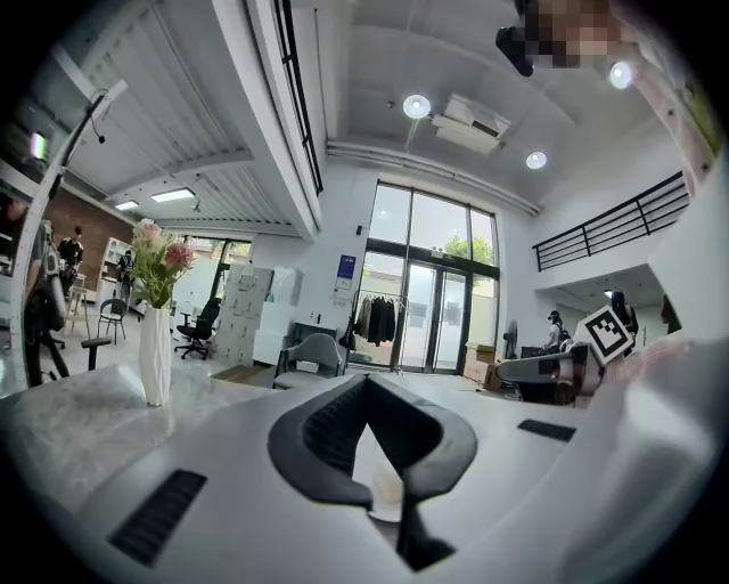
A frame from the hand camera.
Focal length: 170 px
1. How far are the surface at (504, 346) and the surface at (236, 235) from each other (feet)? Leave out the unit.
22.1
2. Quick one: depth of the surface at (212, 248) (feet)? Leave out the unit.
11.1
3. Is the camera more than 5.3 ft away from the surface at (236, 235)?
Yes
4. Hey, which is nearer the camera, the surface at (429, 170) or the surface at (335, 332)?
surface at (335, 332)
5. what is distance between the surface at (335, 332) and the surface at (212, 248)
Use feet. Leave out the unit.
12.2
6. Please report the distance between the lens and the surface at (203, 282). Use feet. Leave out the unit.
10.5
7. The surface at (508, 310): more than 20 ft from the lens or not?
No
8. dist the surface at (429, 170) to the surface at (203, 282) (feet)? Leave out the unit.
19.9
